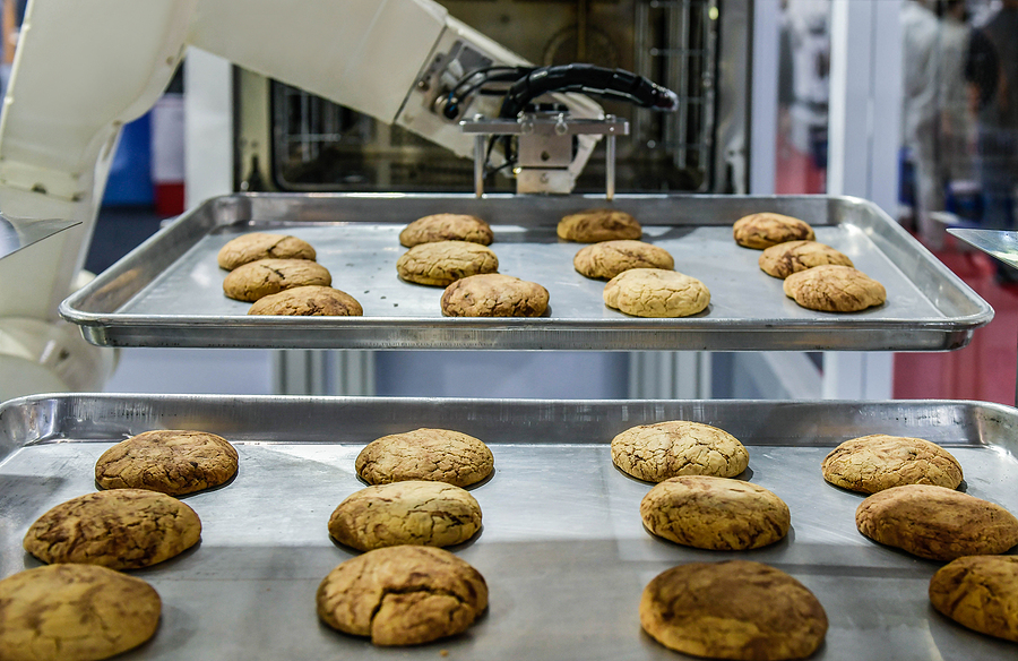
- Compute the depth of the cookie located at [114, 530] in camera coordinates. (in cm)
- About 68.8 cm.
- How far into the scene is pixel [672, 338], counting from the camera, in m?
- It's about 0.744 m away.
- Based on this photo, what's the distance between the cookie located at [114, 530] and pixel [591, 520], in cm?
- Around 23.5 cm.
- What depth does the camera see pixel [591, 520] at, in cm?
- It's roughly 72.9 cm from the lens.
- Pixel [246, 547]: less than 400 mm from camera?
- no
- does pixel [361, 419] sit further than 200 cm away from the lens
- no
